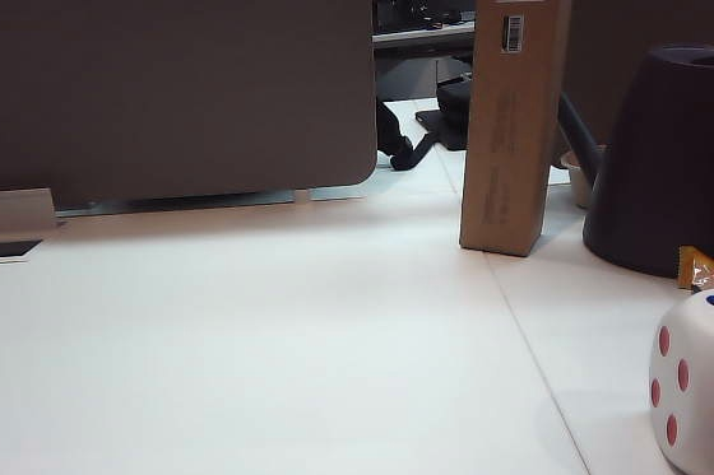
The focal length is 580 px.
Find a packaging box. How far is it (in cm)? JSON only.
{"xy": [519, 32], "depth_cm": 47.9}
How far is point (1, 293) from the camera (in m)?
0.594
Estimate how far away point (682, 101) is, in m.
0.459
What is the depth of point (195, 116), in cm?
70.9
